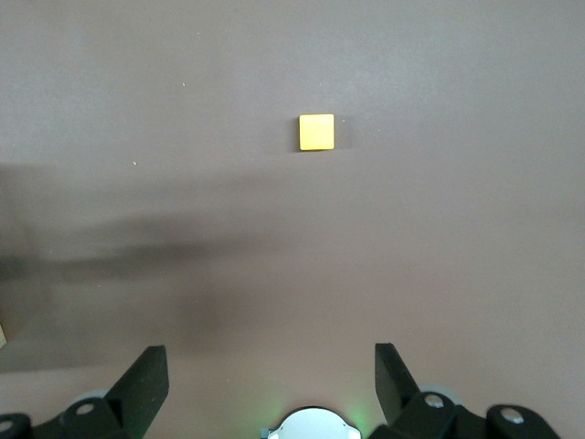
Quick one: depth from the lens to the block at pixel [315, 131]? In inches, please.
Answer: 20.5 inches
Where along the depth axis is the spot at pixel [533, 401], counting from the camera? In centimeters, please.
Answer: 69.2 centimeters
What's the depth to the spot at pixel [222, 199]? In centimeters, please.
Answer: 59.0 centimeters
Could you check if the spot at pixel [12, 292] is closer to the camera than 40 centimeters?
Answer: no
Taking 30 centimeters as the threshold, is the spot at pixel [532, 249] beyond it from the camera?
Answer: yes
